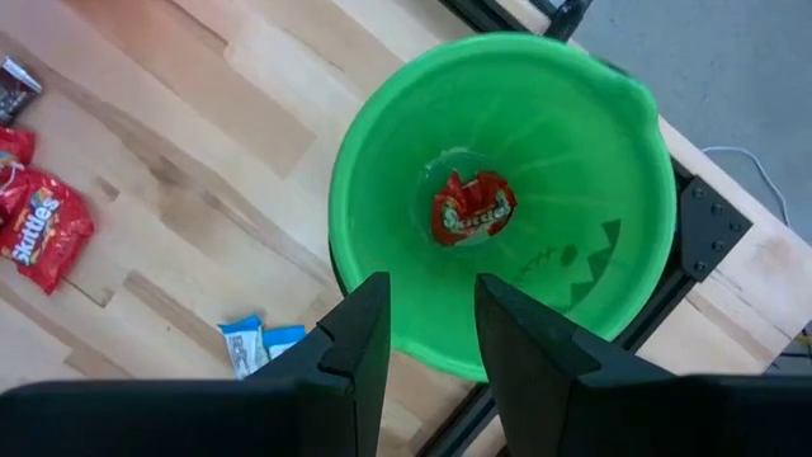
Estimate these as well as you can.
Query: how far away is the red packet located at (x=475, y=205) from the camera in this shot
Result: I'd say 31.5 cm.
Query: How far across, left or right, is the red packet located at (x=475, y=205) from the jaws?
Result: It comes to 4.3 cm right.
Query: How far ahead of the fingertips, along the gripper's axis, is the green bucket located at (x=505, y=105)?
Result: Close to 16.9 cm.
Query: Calculate the gripper-frame translation, excluding approach, that aligns the gripper with the green bucket located at (x=505, y=105).
Result: Translate 5.2 cm right and 3.6 cm up.
